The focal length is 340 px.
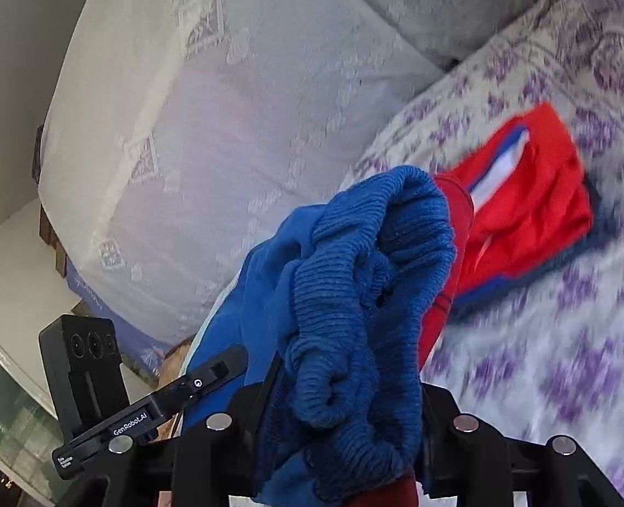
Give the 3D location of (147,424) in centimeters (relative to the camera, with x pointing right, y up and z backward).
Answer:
(-9.5, -9.4, -15.5)

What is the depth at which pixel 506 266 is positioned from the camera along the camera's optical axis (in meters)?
0.26

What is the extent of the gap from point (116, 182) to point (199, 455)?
113.3 cm

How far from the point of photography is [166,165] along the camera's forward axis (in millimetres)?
876

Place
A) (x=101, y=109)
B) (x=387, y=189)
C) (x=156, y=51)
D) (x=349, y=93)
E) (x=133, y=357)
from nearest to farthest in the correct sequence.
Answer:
(x=387, y=189), (x=349, y=93), (x=156, y=51), (x=101, y=109), (x=133, y=357)

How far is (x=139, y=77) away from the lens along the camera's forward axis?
0.75 meters

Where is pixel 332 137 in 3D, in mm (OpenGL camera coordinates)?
(40, 245, -676)

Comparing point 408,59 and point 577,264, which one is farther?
point 408,59

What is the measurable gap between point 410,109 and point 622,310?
1.693 ft

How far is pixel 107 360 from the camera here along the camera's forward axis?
0.23 m

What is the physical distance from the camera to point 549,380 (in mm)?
198

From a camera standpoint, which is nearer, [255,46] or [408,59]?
[408,59]

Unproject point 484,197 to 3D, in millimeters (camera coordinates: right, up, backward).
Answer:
(164, 56, -290)

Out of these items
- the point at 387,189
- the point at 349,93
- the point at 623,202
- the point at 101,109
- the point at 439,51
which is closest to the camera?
the point at 387,189

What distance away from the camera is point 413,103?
0.57 metres

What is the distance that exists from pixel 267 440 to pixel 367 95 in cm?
63.3

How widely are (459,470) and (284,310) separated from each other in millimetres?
63

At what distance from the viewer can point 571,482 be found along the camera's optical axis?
41 millimetres

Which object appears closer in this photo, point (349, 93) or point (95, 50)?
point (349, 93)

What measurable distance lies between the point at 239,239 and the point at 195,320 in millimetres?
497

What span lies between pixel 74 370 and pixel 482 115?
0.58 m

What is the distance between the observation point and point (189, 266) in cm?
106.9

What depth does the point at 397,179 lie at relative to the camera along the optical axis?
0.11 metres
